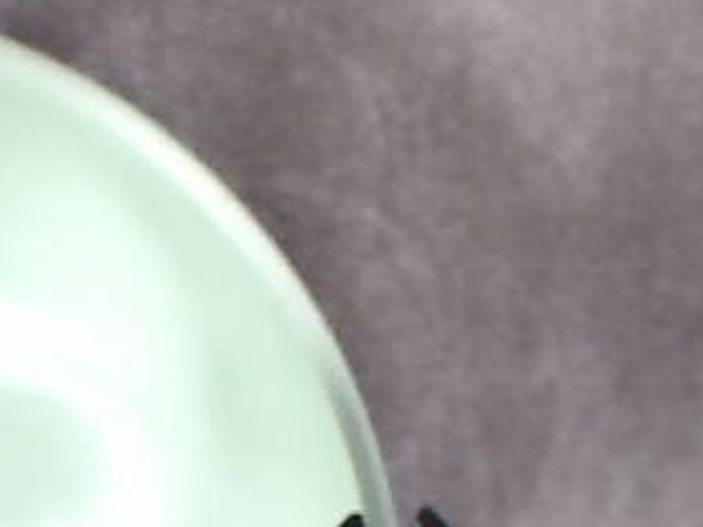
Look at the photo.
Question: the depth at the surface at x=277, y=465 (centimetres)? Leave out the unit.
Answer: 15.2

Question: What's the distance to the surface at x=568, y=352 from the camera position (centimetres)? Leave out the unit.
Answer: 17.1

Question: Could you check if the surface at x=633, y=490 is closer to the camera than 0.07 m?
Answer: no

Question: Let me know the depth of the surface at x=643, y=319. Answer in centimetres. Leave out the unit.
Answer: 16.9

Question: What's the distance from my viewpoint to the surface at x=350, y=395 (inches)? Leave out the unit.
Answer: 5.0

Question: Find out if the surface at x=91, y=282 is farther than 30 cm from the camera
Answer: no

